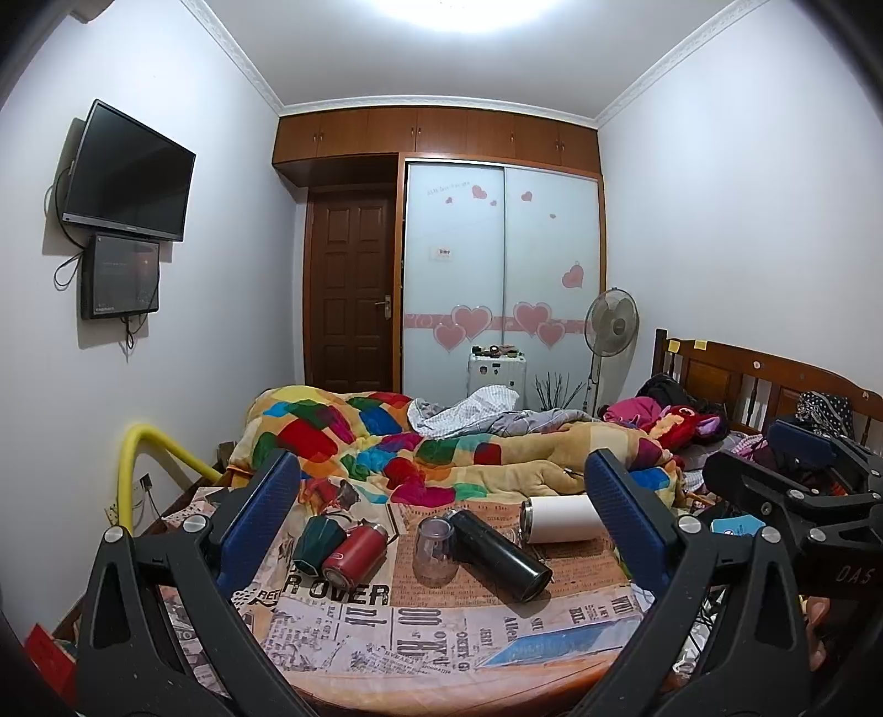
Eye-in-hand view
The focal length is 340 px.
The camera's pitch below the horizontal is 11°.
